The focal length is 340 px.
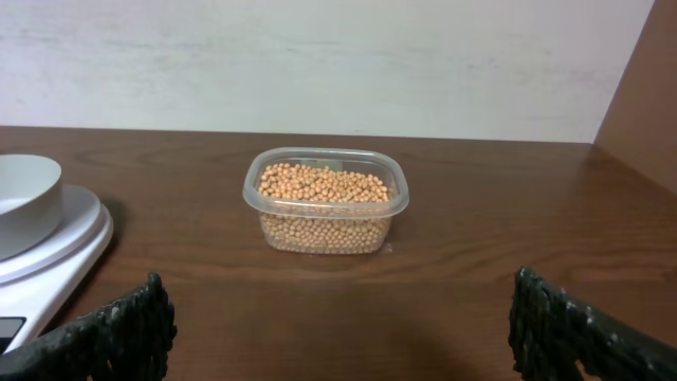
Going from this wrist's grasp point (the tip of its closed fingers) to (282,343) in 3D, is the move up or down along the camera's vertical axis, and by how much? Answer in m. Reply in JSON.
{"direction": "down", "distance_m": 0.086}

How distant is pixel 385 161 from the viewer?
0.38 m

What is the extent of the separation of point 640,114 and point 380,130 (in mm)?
441

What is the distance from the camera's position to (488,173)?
0.54m

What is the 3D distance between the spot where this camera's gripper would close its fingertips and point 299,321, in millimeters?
205

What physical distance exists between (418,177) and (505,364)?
0.29 metres

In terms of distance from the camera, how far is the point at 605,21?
1.843 ft

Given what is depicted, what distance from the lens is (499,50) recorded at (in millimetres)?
571

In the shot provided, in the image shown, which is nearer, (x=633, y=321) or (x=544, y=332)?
(x=544, y=332)

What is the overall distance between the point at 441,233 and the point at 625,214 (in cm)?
27.8

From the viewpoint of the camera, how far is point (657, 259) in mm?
383

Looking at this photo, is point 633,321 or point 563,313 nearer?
point 563,313

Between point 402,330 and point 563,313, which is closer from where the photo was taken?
point 563,313

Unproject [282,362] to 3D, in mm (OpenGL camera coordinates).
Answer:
(-39, -129, -253)

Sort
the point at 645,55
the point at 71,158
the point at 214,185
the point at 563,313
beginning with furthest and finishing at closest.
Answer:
the point at 645,55 > the point at 71,158 > the point at 214,185 > the point at 563,313

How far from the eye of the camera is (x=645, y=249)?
0.40 m

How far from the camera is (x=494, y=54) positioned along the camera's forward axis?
0.57m

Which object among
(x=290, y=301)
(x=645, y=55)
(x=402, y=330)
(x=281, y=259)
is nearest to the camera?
(x=402, y=330)

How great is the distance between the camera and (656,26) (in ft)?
1.81

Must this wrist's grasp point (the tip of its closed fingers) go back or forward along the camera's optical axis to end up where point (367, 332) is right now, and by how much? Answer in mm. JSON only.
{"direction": "forward", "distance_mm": 182}

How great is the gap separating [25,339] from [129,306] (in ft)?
0.81

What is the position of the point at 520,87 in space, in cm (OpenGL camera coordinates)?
(33.2, 18.0, -60.8)

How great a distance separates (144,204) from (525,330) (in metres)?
0.43

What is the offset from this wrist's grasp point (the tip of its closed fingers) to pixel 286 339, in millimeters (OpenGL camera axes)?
(-38, -84, -174)

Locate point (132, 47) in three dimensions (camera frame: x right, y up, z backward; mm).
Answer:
(-311, 217, -524)

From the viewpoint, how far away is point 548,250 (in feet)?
1.26

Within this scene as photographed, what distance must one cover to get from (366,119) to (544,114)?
337 millimetres
